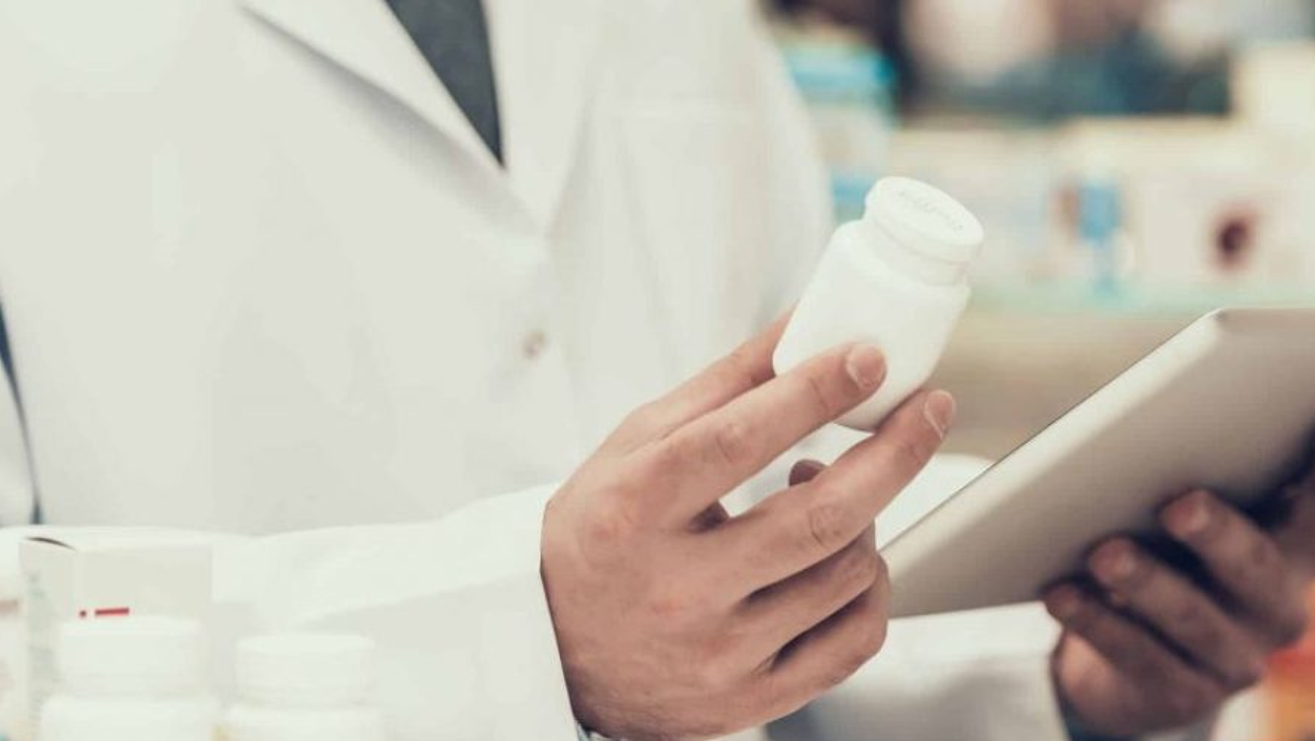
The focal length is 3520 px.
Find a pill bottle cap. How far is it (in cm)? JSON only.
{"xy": [132, 655], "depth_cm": 97.2}
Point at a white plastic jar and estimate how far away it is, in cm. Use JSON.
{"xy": [889, 291], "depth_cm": 110.6}
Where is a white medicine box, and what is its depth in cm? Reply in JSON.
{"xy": [107, 583], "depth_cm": 102.6}
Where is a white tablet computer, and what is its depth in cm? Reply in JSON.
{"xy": [1180, 440], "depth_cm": 127.1}
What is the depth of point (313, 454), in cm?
141.2
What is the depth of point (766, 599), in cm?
116.3
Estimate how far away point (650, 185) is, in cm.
155.0
